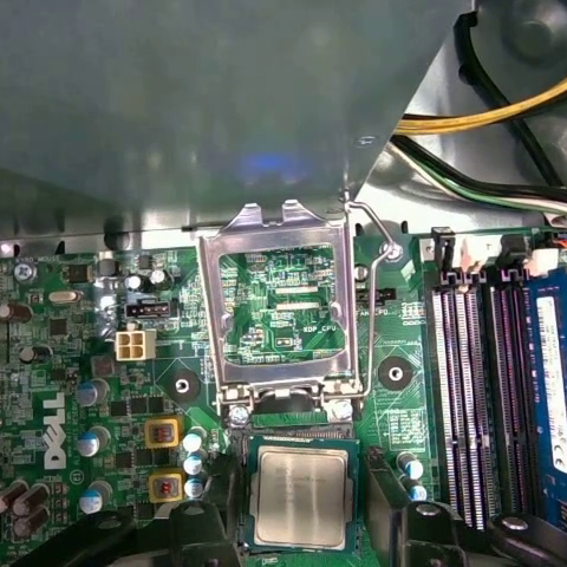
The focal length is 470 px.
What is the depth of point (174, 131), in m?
0.094
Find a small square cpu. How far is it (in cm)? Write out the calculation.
Location: (302, 478)
Edges: (250, 494), (356, 496)
Apparent size = sqrt((356 - 250)^2 + (496 - 494)^2) = 106 px
Physical size: about 3.5 cm
Depth = focal length * physical size / apparent size = 470 * 3.5 / 106 = 15.5 cm
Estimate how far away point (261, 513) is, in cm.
15.5
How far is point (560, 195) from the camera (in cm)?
16.5
